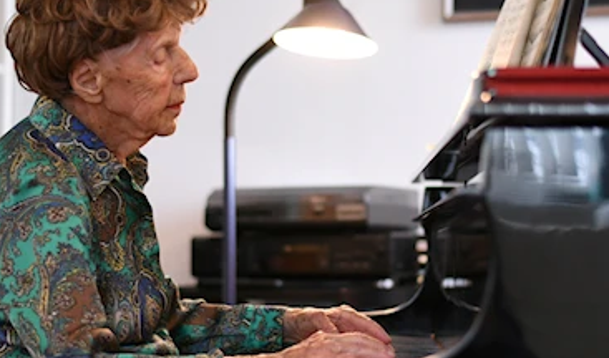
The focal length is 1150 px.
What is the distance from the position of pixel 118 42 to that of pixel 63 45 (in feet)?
0.25

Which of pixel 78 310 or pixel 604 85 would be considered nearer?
pixel 604 85

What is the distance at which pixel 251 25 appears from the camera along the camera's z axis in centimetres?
388

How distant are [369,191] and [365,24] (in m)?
0.71

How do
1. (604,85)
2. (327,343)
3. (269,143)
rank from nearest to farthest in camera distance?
(604,85), (327,343), (269,143)

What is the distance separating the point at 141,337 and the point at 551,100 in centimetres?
79

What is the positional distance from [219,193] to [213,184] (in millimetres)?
435

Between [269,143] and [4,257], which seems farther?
[269,143]

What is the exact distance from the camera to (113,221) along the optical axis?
166 centimetres

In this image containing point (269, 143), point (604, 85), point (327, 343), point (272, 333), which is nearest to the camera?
point (604, 85)

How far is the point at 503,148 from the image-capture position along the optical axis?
114 cm

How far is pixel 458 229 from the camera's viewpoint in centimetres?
179

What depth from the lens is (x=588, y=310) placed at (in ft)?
3.77

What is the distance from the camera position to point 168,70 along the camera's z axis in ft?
5.62

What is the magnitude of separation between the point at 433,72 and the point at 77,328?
2.44 m

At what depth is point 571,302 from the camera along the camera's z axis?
1.15m

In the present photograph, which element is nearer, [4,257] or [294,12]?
[4,257]

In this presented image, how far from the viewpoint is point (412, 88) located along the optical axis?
12.1 feet

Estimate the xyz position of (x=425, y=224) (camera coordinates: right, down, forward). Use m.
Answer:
(0.23, 0.08, 2.13)

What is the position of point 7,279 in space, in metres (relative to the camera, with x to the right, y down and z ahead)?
(-0.37, 0.12, 1.44)

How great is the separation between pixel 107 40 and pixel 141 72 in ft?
0.24

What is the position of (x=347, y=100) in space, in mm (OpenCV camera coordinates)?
(142, -259, 3758)

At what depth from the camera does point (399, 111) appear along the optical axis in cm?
371
